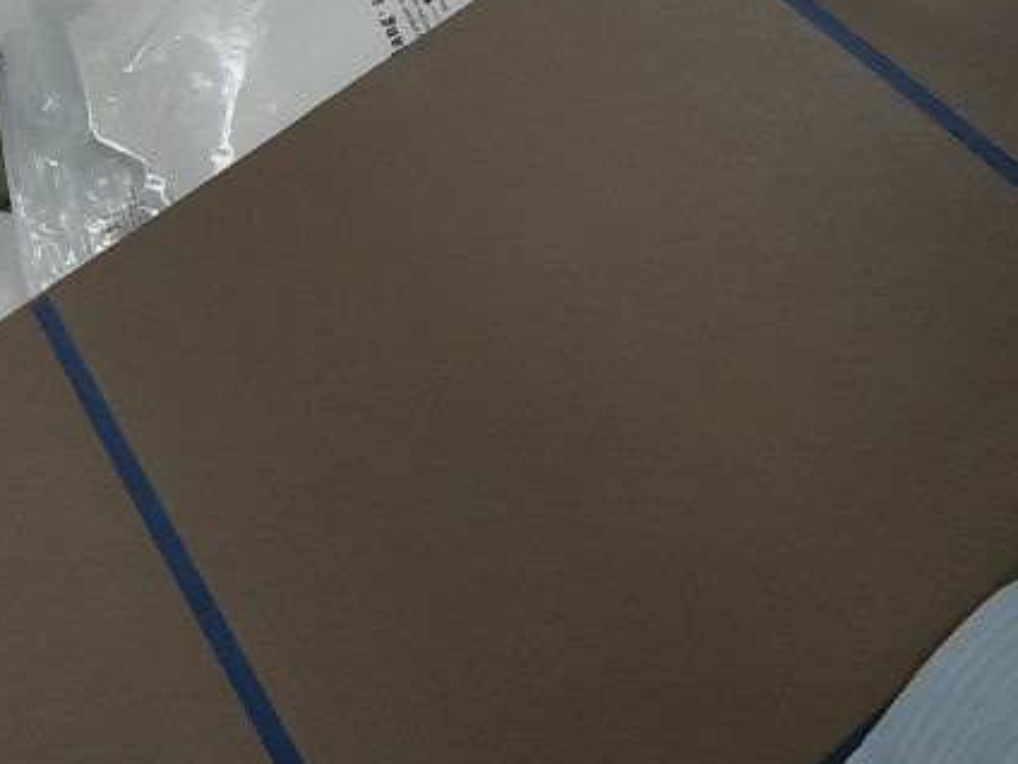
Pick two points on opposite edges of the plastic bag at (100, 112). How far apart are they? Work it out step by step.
Actual span ~ 14.2 cm
Opposite edges: (3, 120), (235, 102)
Apparent span = sqrt((235 - 3)**2 + (120 - 102)**2) = 233 px
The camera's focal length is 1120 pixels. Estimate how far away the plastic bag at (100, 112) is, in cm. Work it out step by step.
Depth = focal length * actual span / apparent span = 1120 * 14.2 / 233 = 68.3 cm
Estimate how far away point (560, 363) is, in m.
0.50
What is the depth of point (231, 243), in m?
0.56
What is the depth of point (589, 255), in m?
0.53
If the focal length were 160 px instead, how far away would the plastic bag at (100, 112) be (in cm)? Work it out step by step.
Depth = focal length * actual span / apparent span = 160 * 14.2 / 233 = 9.8 cm
